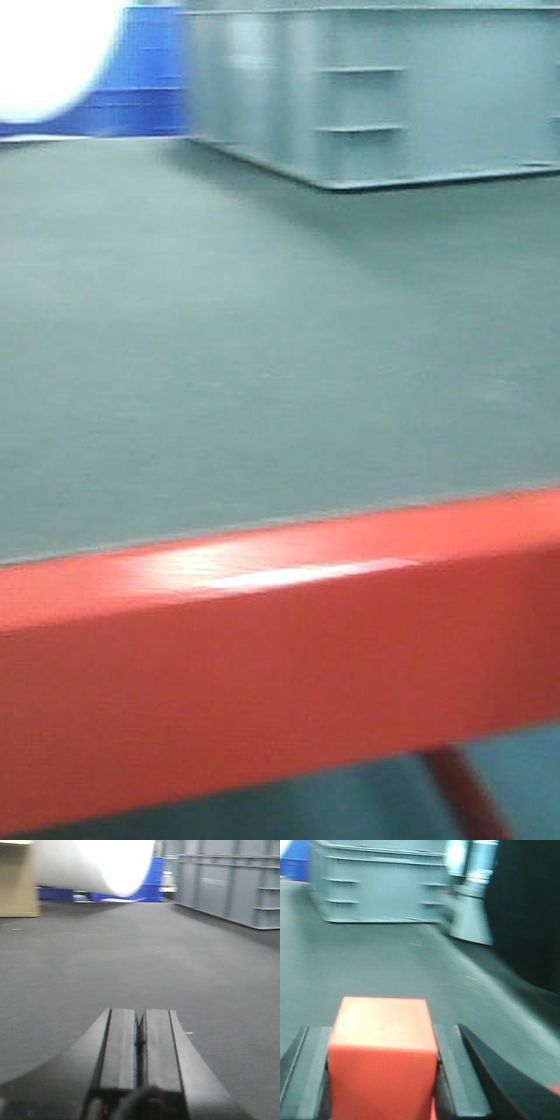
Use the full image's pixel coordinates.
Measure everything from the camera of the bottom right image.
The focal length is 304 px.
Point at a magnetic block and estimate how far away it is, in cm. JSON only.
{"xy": [382, 1067], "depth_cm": 8.9}
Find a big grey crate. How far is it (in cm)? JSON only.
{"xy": [378, 881], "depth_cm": 93.2}
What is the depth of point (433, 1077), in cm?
9.0
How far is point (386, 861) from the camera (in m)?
0.91
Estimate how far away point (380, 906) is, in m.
0.96
